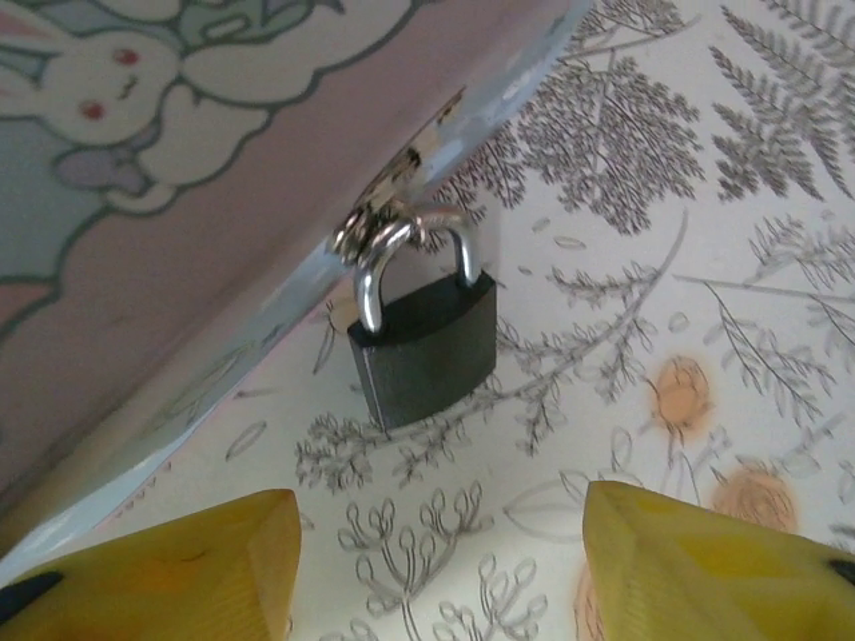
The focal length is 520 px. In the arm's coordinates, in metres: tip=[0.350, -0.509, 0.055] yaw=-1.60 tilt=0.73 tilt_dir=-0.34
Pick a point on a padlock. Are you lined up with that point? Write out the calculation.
Padlock: at (421, 341)
Spot straight below the gripper: (407, 496)
Gap right in the image ≈ -0.002 m
Gap up in the image ≈ 0.032 m
Image right, in the arm's axes = (cos(yaw), sin(yaw)) = (cos(-1.60), sin(-1.60)) = (-0.029, -1.000)
Image up, in the arm's axes = (-sin(yaw), cos(yaw)) = (1.000, -0.029)
Move = gap right × image right + gap up × image up = -0.002 × (-0.029, -1.000) + 0.032 × (1.000, -0.029) = (0.032, 0.001) m
Goal = tip + move = (0.350, -0.509) + (0.032, 0.001) = (0.382, -0.508) m
Length of the move = √(0.032² + 0.001²) = 0.032 m
Lined up (within 0.02 m)? 0.032 ≥ 0.02, so no
